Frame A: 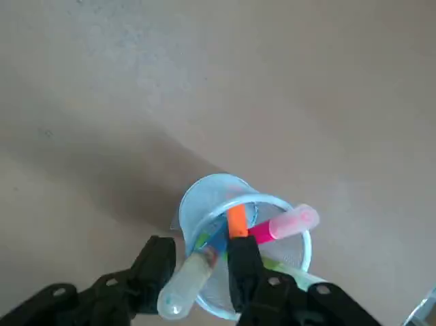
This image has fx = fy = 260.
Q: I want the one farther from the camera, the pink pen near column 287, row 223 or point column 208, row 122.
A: point column 208, row 122
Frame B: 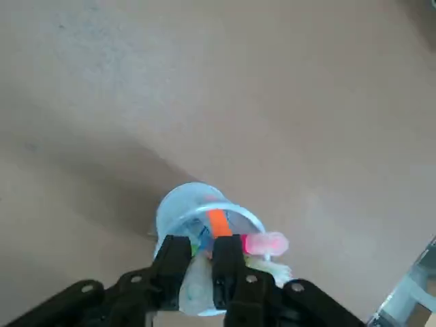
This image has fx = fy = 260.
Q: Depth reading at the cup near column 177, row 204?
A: 237 mm
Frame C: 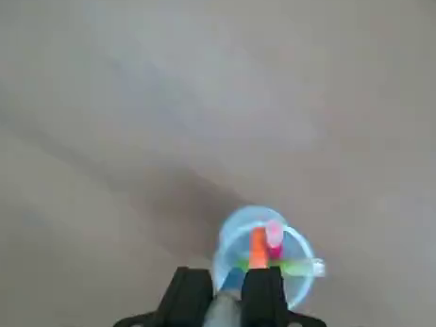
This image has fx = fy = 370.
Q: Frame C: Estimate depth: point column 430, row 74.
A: 402 mm
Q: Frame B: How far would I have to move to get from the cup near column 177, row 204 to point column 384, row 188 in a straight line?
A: 280 mm
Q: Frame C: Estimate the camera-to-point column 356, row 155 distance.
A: 411 mm
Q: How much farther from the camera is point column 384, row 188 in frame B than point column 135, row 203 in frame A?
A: 103 mm
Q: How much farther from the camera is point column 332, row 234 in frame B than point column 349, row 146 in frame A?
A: 50 mm
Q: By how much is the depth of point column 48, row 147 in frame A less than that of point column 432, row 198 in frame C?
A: 194 mm
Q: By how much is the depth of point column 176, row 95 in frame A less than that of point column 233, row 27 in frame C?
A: 164 mm
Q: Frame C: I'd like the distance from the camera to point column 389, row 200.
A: 415 mm
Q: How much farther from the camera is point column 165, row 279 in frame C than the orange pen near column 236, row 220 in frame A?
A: 264 mm
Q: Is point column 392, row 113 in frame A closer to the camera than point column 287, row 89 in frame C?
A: yes
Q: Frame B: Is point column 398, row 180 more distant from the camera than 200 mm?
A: yes
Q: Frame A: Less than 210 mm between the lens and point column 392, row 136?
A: no
